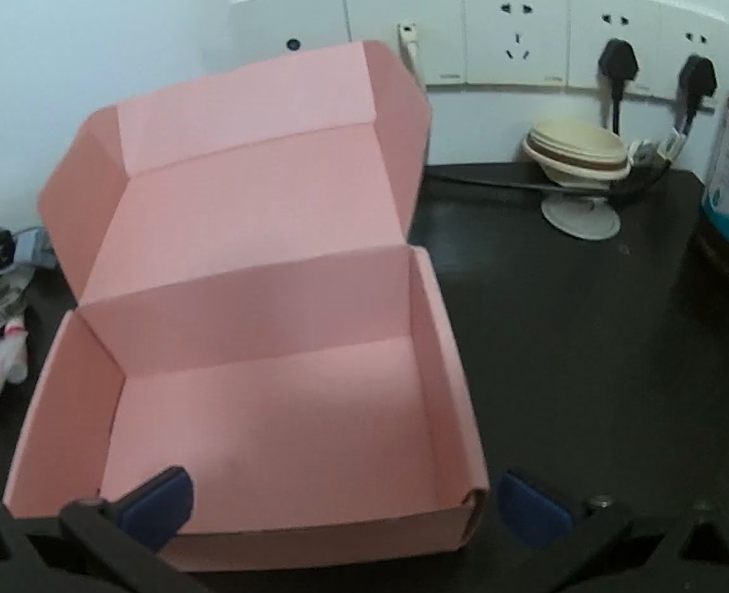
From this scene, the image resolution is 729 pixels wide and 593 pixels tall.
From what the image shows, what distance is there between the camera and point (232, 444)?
0.202 metres

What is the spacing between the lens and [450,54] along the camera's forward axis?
1.069 feet

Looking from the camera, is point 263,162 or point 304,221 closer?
point 304,221

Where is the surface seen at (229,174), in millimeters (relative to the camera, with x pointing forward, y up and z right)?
(251, 70, -74)

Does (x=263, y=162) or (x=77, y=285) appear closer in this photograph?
(x=77, y=285)

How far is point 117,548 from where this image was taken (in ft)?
0.200

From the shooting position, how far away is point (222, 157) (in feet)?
0.866

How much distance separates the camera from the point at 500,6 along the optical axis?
11.68 inches

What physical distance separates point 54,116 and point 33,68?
2.16 inches

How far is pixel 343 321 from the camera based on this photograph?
0.748 ft

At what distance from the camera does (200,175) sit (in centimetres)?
25.5

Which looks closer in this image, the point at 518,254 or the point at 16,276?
the point at 518,254

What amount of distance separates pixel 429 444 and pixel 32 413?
0.174m

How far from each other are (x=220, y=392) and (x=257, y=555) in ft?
0.345

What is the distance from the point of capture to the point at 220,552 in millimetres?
131

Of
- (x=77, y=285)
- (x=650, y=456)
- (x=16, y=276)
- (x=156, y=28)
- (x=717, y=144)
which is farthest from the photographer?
(x=16, y=276)

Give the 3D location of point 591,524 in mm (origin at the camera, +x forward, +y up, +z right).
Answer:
(71, -40, 42)

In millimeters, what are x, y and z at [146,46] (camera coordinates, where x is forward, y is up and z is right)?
(318, 213, -173)

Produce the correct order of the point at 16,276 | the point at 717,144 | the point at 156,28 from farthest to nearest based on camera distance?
the point at 16,276 > the point at 156,28 > the point at 717,144

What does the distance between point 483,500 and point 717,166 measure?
272mm

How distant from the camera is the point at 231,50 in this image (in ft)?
1.073

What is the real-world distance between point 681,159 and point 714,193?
0.483 feet

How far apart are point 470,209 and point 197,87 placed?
0.661 feet
